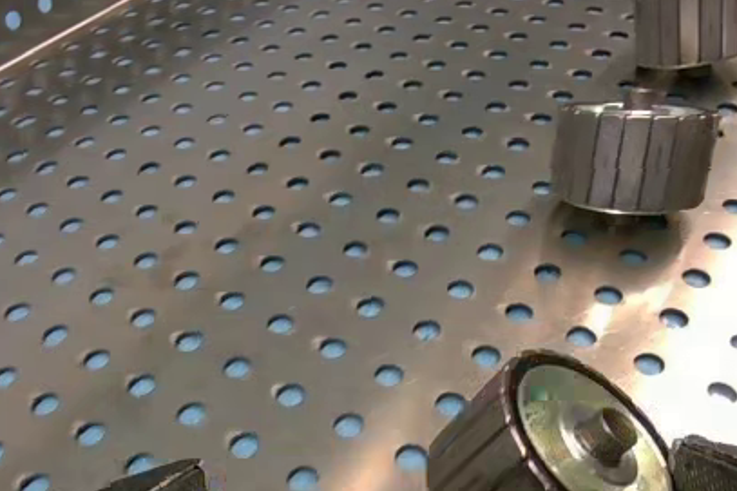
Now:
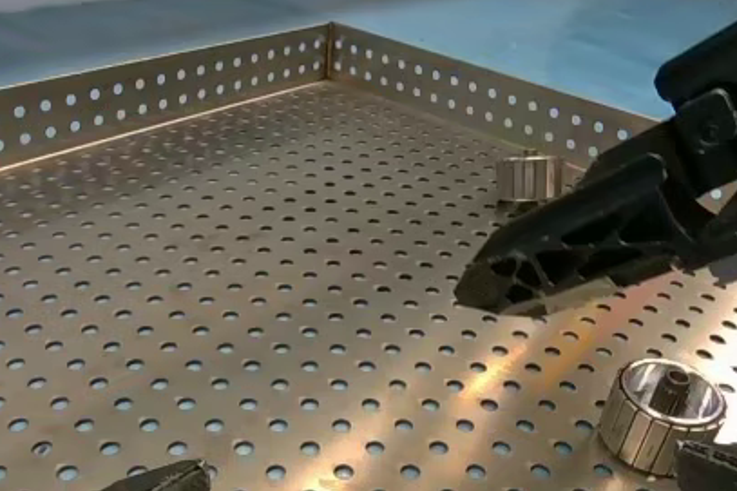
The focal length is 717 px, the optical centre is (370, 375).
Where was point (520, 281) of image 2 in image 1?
moved
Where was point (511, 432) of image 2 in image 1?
out of view
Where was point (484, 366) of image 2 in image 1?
out of view
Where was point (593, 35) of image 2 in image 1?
out of view
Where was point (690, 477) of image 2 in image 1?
on the gripper
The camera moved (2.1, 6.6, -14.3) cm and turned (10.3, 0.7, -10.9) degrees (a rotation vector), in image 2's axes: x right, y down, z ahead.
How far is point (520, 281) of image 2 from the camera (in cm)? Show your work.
In image 1: it moved, so can't triangulate
Depth by eye ≈ 23.0 cm
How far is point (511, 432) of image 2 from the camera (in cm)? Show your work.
In image 1: out of view, so can't triangulate
Depth by eye ≈ 25.3 cm
